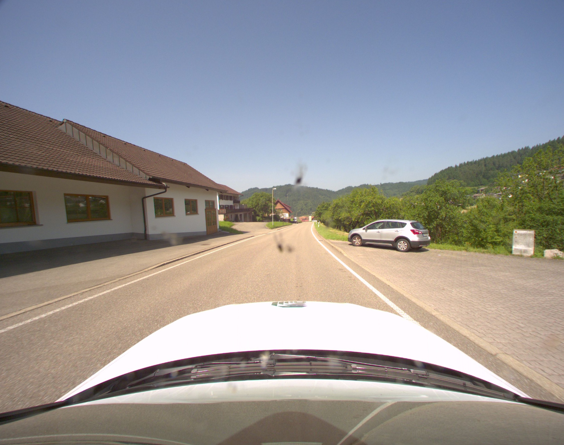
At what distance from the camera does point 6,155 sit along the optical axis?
7271 millimetres

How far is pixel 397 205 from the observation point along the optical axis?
23408mm

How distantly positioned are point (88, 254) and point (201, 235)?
497 inches

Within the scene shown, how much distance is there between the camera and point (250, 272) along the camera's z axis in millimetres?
6480

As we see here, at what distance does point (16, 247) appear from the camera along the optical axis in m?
8.79

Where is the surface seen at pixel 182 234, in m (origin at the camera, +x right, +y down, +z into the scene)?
(-9.13, 1.13, 18.62)

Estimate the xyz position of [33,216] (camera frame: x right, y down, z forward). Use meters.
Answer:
(-11.39, -0.21, 9.51)

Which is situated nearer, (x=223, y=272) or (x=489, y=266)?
(x=223, y=272)

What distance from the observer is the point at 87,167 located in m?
10.3

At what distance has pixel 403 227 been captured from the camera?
10292 mm

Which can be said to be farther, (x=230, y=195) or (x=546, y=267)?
(x=230, y=195)

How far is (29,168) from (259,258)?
8.39 metres

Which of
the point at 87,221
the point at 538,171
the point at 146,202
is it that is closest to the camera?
the point at 87,221

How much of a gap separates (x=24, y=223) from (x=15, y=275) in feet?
16.1

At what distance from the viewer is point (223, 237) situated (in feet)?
67.6

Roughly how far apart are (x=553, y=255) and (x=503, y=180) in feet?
68.1

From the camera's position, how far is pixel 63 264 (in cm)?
747

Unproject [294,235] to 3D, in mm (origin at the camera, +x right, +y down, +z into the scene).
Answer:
(935, 1512, 22058)

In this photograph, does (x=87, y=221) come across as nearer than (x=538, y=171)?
Yes

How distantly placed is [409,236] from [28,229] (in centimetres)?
1714

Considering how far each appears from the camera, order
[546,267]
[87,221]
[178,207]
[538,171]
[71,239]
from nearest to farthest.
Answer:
[546,267] → [71,239] → [87,221] → [178,207] → [538,171]

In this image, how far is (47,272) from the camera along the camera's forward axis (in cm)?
650

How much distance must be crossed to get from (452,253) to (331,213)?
27225 millimetres
